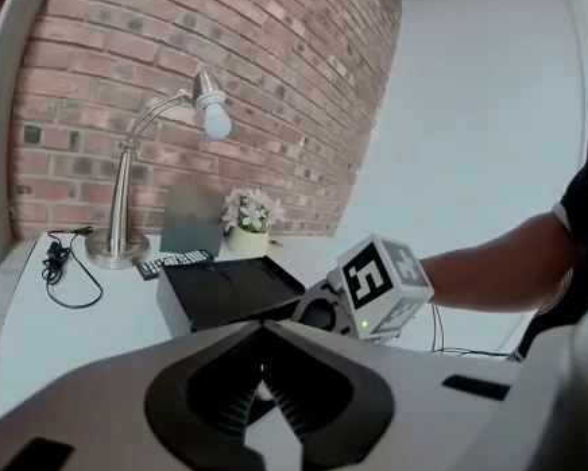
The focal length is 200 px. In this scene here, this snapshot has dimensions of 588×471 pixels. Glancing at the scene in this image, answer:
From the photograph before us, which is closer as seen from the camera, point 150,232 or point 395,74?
point 150,232

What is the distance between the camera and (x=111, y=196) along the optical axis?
0.38 meters

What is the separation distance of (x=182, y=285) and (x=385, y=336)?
28.5 centimetres

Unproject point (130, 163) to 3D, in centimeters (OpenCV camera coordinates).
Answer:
(-32.7, -14.5, 31.6)

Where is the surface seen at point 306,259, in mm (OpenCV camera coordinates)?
(49, 92, 773)

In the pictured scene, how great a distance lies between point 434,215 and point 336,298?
93.7 cm

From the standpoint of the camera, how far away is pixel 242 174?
0.63 m

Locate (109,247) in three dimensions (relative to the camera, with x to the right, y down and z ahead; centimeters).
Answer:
(-39.6, 3.2, 33.6)

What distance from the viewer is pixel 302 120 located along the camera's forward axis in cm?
70.3

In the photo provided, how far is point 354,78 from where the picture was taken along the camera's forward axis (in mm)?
794

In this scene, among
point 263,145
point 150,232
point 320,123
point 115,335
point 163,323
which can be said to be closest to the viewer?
point 115,335

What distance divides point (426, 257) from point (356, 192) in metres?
0.52

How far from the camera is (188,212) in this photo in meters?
0.50

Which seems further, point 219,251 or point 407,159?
point 407,159

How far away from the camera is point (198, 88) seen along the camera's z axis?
0.28 metres

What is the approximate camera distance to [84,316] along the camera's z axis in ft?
0.66

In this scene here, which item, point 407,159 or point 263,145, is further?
point 407,159

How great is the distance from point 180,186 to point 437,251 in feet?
3.64

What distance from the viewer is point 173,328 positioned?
10.06 inches

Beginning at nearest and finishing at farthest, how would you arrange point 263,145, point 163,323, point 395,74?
1. point 163,323
2. point 263,145
3. point 395,74

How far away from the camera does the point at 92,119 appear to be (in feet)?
0.89

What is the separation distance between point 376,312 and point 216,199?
490 millimetres

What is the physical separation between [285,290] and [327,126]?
719 millimetres
